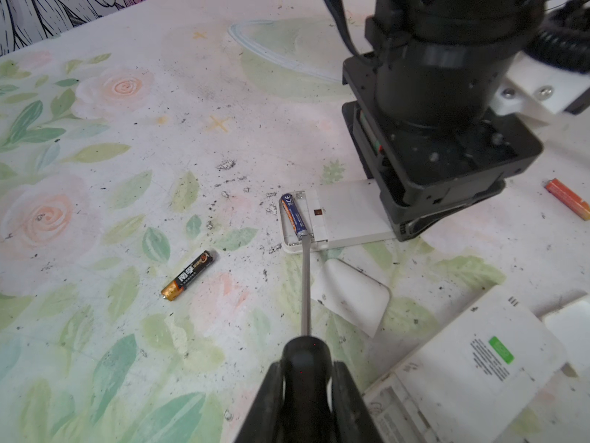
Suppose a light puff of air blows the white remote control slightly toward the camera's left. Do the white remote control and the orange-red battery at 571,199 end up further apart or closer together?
Further apart.

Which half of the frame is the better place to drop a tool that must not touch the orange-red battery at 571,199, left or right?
Left.

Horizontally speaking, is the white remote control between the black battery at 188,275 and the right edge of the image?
Yes.

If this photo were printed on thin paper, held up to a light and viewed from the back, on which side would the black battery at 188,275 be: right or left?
Right.

